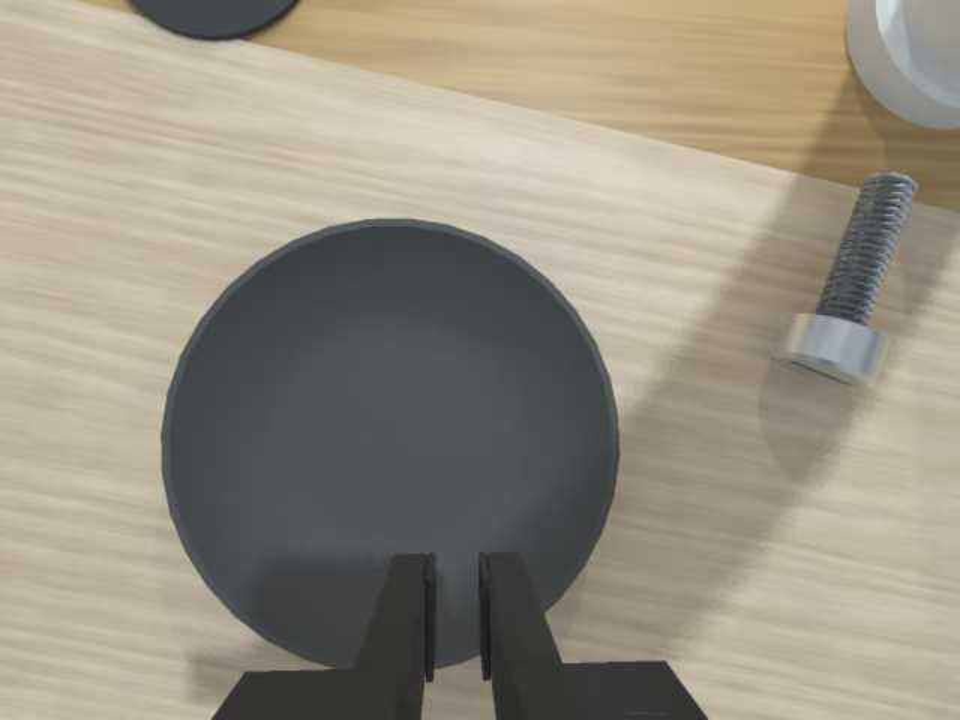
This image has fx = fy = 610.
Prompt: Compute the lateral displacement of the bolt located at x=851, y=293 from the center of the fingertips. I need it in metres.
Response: right 0.155

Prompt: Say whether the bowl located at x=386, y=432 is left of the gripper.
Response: Yes

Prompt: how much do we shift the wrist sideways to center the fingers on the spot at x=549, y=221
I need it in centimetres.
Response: right 4.0

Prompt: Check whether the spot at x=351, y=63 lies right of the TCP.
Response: No

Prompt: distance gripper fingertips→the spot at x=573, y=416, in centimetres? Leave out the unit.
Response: 12.2

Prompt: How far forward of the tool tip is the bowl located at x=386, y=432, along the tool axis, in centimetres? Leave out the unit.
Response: 12.1

